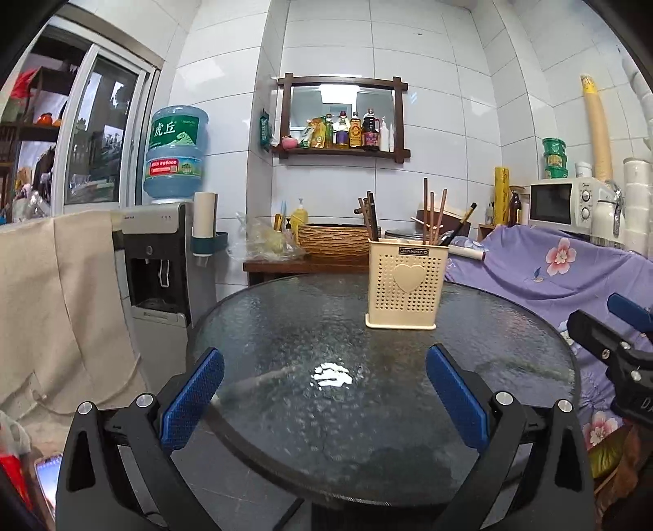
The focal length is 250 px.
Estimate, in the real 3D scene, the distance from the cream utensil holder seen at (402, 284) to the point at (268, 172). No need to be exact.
From the cream utensil holder seen at (402, 284) to the point at (268, 172) it is 114 centimetres.
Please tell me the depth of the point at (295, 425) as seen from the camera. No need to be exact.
The camera depth at the point at (295, 425) is 22 centimetres.
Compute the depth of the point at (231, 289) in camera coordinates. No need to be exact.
The z-distance from the camera to the point at (231, 289) is 111 centimetres.
